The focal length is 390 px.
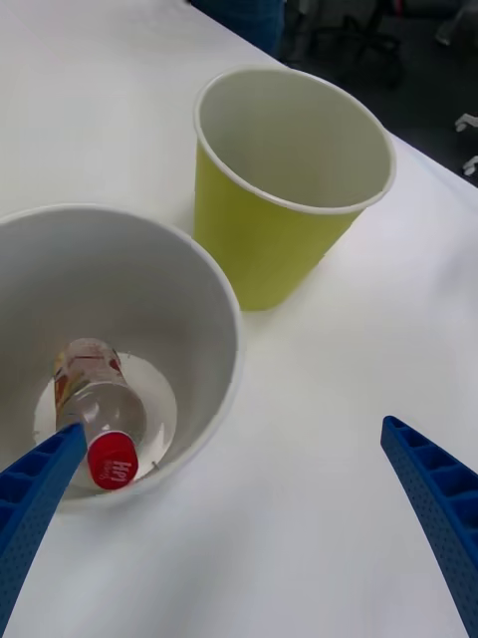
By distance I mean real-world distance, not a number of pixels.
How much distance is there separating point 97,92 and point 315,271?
0.486 metres

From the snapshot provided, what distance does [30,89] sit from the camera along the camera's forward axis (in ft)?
2.093

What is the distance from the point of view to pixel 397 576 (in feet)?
1.390

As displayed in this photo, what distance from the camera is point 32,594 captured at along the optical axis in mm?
350

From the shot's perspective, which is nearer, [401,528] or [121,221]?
[121,221]

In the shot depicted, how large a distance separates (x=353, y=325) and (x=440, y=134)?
2.622 meters

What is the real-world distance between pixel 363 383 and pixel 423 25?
401.1 cm

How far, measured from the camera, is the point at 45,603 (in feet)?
1.146

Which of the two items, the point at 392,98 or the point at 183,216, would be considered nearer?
the point at 183,216

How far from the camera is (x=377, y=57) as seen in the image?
286.9 cm

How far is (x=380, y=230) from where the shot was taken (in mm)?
661

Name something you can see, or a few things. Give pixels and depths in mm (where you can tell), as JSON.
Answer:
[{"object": "green bin", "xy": [280, 240], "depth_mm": 383}, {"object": "plastic bottle", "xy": [95, 399]}, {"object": "gray bin", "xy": [213, 329], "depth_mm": 310}]

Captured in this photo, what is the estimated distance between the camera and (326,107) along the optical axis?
452 millimetres

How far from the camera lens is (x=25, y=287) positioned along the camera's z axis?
0.323 m

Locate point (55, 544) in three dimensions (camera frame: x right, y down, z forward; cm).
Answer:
(-17.4, 21.3, 36.9)

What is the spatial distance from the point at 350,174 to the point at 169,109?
0.397m

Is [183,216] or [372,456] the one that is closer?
[372,456]

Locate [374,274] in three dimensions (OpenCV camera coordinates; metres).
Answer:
(0.216, -0.073, 0.614)
